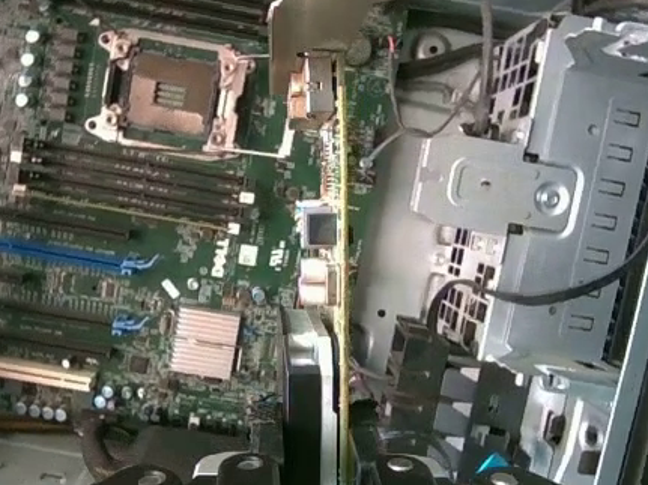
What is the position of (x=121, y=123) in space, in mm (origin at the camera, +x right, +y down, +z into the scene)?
(-132, -78, 378)

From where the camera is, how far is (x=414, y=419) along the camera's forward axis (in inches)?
13.32

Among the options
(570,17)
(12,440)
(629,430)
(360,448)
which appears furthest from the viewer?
(12,440)

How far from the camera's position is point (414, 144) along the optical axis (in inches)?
16.21

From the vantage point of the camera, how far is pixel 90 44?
374mm

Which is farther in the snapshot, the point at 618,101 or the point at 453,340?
the point at 453,340

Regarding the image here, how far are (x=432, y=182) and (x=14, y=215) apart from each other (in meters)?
0.267

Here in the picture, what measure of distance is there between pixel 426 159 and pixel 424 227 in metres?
0.107

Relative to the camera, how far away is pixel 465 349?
1.145 feet

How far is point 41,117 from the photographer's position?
0.375 m

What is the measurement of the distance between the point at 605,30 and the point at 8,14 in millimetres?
347

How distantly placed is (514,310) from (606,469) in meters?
0.091

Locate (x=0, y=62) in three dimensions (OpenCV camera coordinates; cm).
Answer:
(-21.1, -11.8, 37.0)

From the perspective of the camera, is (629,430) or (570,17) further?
(570,17)

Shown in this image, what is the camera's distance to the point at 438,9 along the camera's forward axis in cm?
40.6

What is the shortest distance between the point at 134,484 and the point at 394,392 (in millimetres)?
256

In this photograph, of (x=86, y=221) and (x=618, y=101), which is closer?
(x=618, y=101)

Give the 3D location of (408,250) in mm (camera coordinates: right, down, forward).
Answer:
(59, 5, 422)

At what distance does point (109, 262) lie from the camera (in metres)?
0.381

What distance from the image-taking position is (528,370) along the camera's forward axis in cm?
28.4

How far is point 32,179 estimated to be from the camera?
1.217 feet

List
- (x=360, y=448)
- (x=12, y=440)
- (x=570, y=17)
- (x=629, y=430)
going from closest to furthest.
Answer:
(x=360, y=448)
(x=629, y=430)
(x=570, y=17)
(x=12, y=440)

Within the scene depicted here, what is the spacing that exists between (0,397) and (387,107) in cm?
32.9
